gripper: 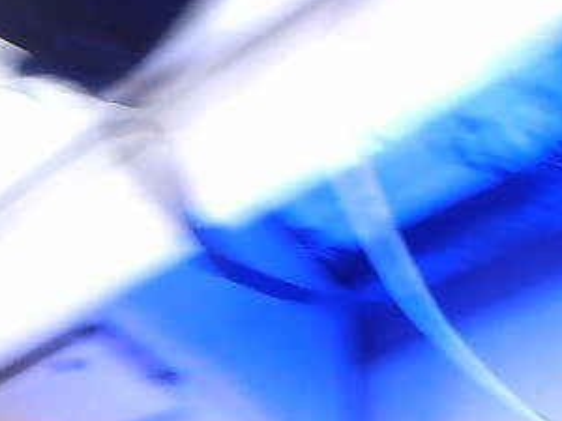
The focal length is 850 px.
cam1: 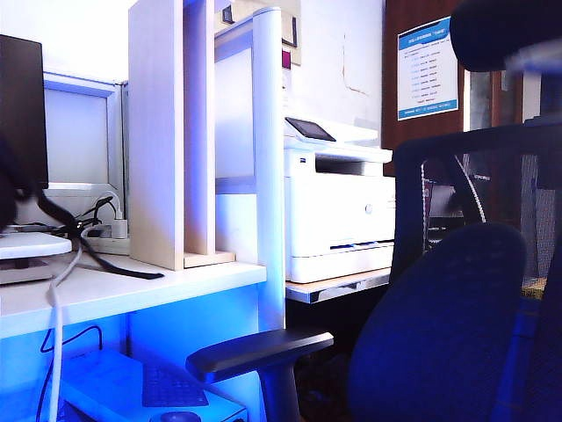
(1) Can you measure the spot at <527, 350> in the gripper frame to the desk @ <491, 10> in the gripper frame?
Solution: 2.9 ft
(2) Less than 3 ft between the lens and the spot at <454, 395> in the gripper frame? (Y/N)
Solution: N
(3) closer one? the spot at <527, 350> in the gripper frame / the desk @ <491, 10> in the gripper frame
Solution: the desk @ <491, 10> in the gripper frame
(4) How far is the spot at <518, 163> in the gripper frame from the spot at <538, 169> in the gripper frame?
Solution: 0.1 ft
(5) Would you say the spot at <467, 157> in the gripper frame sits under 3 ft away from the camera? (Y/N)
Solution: N
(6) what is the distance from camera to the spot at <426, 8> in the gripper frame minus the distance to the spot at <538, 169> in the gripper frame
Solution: -2.3 ft
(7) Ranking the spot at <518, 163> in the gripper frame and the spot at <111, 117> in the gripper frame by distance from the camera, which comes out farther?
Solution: the spot at <518, 163> in the gripper frame
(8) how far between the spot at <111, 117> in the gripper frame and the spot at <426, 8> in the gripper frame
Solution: 1.1 ft
